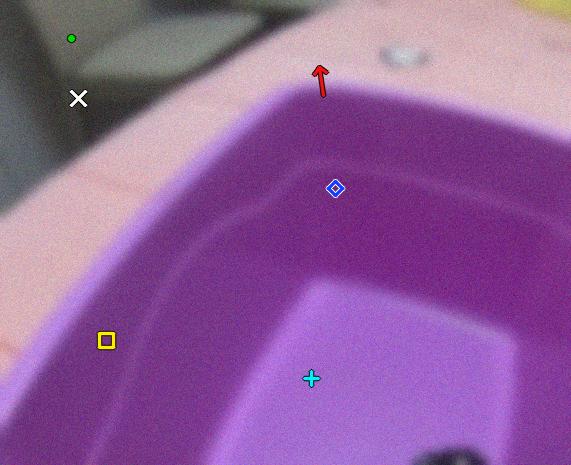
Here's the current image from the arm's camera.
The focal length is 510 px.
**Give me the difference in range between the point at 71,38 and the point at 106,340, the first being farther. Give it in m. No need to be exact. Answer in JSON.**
{"answer_m": 0.92}

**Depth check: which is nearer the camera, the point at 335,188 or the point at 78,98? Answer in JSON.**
{"answer": "point at 335,188"}

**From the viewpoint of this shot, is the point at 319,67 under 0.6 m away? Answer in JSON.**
{"answer": false}

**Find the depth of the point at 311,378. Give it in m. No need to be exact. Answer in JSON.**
{"answer_m": 0.38}

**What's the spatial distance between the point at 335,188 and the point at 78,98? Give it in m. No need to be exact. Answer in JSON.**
{"answer_m": 1.06}

